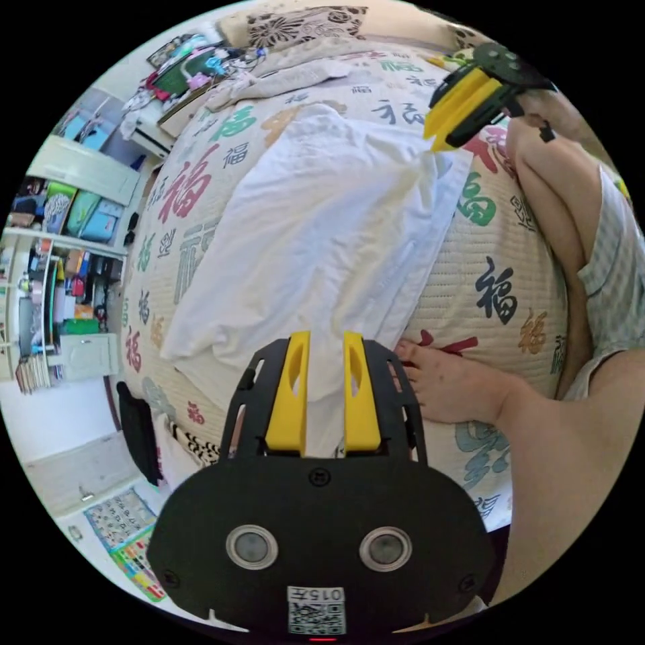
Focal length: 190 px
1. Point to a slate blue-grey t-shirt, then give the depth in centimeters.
Not in this picture
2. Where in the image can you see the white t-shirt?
(322, 228)
